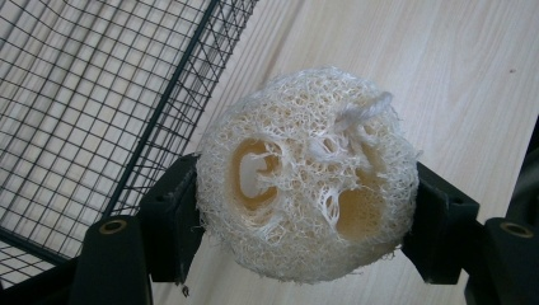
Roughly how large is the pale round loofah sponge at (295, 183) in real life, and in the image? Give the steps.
Physical span: about 6.3 cm
Edge pixels: (204, 224), (402, 136)
Apparent span = sqrt((402 - 204)^2 + (224 - 136)^2) = 217 px
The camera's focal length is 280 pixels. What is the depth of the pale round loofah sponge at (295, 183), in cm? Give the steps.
Depth = focal length * physical span / apparent span = 280 * 6.3 / 217 = 8.1 cm
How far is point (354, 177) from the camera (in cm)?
7.7
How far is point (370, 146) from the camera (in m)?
0.076
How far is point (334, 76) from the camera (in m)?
0.078
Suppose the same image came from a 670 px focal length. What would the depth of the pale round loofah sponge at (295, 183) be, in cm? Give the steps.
Depth = focal length * physical span / apparent span = 670 * 6.3 / 217 = 19.5 cm
